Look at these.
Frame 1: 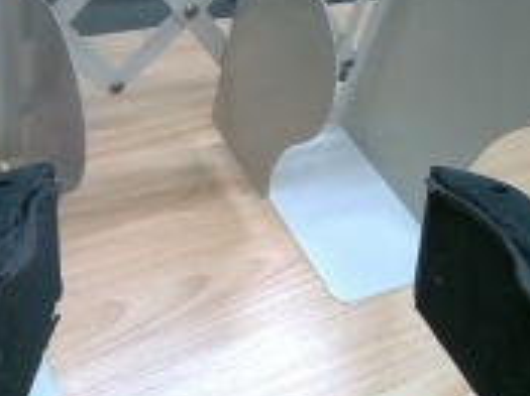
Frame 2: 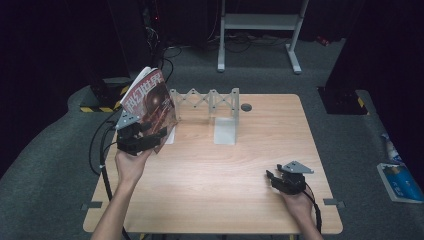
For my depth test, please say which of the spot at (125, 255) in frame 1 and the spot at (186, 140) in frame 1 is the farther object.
spot at (186, 140) in frame 1
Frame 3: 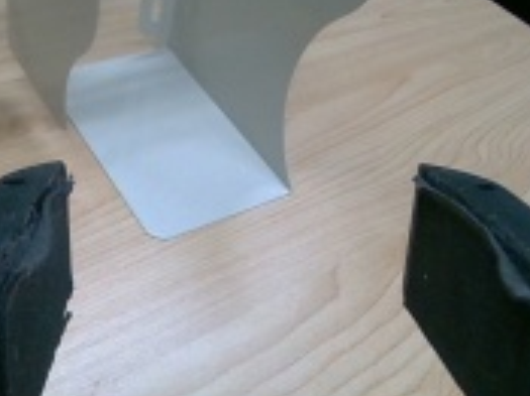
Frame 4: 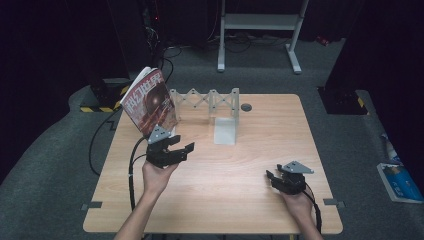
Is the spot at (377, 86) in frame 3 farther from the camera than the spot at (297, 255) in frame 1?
yes
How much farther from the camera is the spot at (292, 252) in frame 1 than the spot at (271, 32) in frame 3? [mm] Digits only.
57
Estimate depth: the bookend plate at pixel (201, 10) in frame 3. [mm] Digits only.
371
